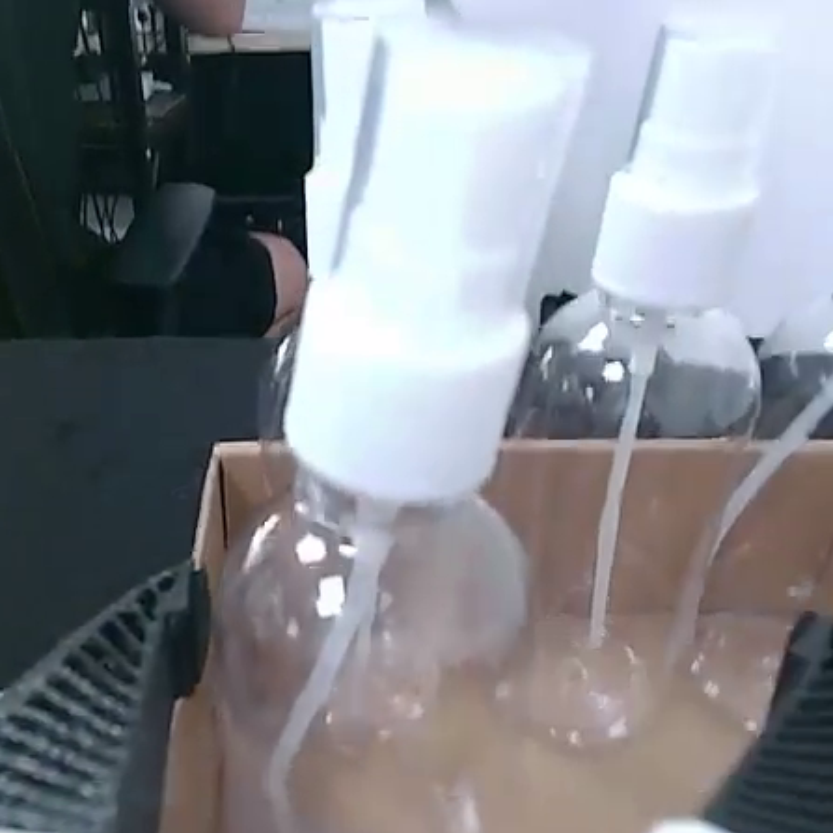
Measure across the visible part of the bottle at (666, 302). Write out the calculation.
True size ≈ 13.5 cm
Edge pixels: (542, 733), (743, 38)
Apparent size = sqrt((743 - 542)^2 + (733 - 38)^2) = 723 px
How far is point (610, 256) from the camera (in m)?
0.139
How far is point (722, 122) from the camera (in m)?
0.121
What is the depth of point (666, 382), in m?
0.141
